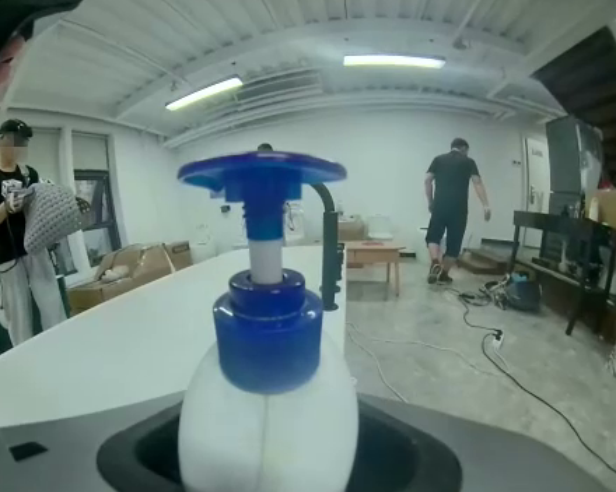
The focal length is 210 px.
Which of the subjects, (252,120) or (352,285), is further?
(252,120)

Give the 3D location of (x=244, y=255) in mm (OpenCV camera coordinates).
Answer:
(-367, 46, 1188)

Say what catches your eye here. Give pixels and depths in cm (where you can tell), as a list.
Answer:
- person [452, 207]: 205.2 cm
- white bottle [265, 443]
- black faucet [331, 260]: 42.5 cm

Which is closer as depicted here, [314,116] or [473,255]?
[473,255]

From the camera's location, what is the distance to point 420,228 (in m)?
3.34

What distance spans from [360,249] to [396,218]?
1.94 meters

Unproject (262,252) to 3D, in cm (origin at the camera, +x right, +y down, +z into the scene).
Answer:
(-1.5, 0.2, 6.9)

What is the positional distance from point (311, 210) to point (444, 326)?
2.76 m

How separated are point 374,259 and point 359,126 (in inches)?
99.64

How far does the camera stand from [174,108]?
8.075ft

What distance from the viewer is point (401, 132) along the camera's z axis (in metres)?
3.25

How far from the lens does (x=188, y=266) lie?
3071 mm

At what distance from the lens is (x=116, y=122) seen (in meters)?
2.36

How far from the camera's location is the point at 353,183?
3.49 m

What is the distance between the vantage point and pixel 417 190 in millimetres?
3357

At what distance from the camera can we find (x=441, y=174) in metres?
2.05

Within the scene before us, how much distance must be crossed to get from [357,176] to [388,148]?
67.9cm

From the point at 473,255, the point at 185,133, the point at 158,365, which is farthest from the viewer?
the point at 185,133
